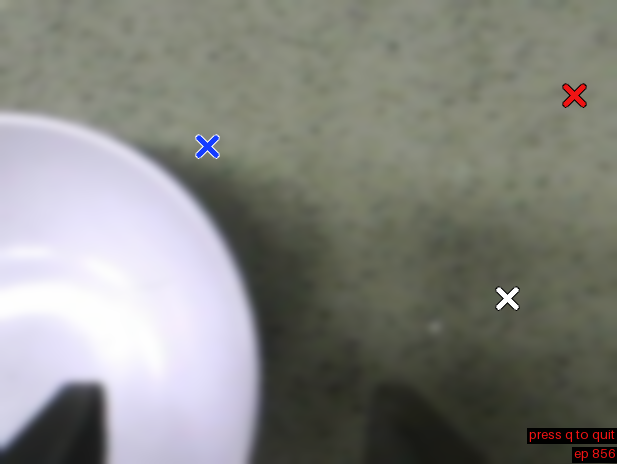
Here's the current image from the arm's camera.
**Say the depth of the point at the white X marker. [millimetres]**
262

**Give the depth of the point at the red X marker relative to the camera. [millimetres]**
285

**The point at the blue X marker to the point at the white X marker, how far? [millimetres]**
104

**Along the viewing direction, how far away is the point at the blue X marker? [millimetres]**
273

